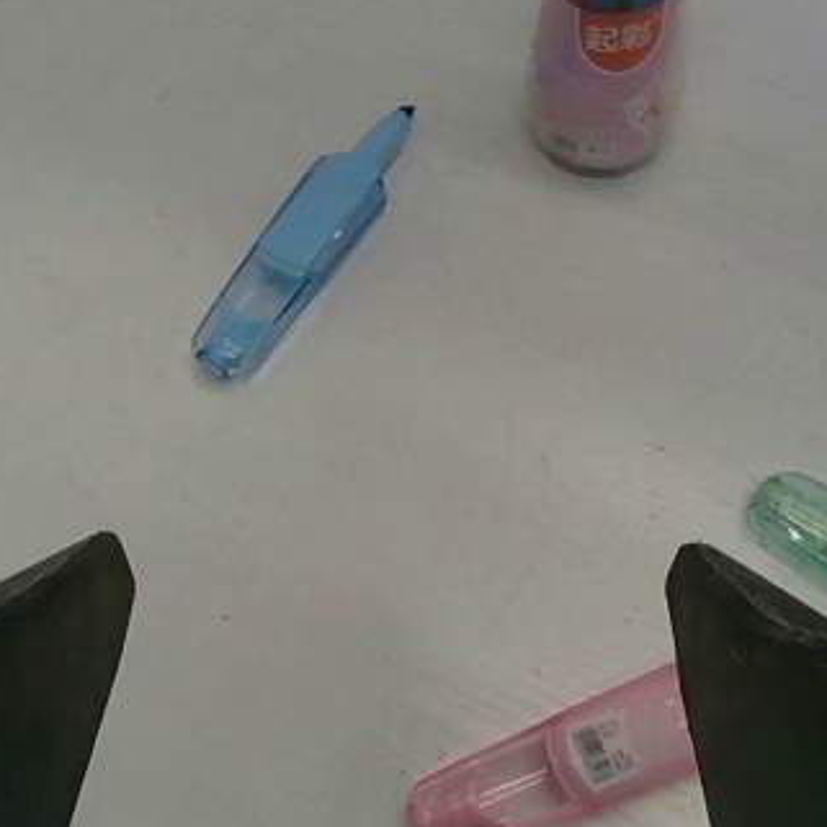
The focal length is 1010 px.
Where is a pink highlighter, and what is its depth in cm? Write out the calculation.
Position in the image: (611, 748)
Endpoints: (533, 728), (575, 817)
Apparent size = sqrt((575 - 533)^2 + (817 - 728)^2) = 98 px
Physical size ≈ 2.3 cm
Distance from the camera = focal length * physical size / apparent size = 1010 * 2.3 / 98 = 23.7 cm
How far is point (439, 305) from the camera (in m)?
0.318
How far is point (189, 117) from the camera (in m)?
0.357
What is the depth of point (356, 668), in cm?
27.3
